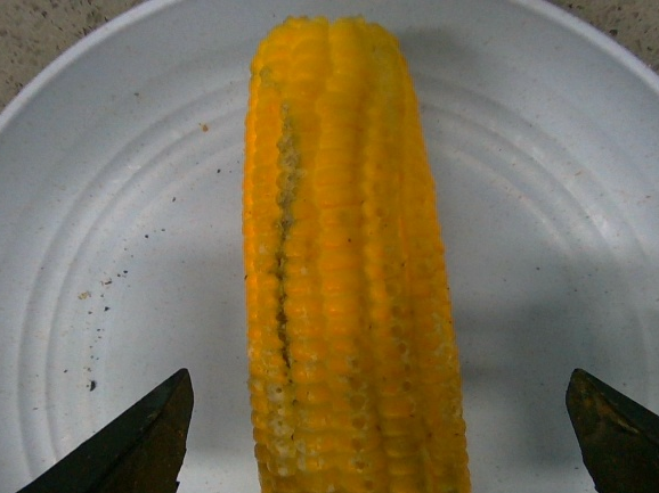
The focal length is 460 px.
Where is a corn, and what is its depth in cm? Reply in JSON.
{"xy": [357, 397], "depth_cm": 8.5}
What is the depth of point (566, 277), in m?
0.128
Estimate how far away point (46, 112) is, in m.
0.111
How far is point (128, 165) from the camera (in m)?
0.128
